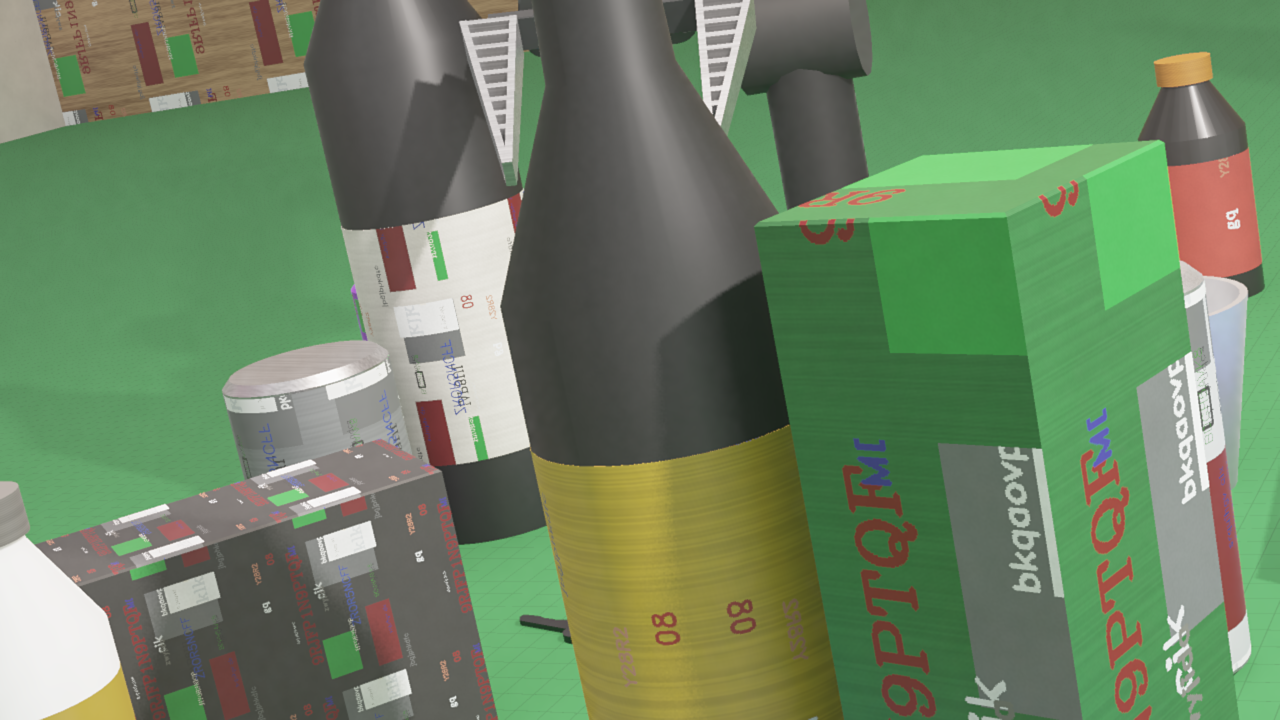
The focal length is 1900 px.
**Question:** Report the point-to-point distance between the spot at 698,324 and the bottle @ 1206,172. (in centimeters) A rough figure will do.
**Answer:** 68 cm

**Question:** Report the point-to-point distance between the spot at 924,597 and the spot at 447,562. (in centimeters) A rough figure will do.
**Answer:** 29 cm

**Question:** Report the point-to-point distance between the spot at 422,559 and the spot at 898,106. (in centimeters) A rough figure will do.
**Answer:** 155 cm

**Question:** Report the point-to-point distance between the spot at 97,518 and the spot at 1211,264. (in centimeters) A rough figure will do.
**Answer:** 64 cm

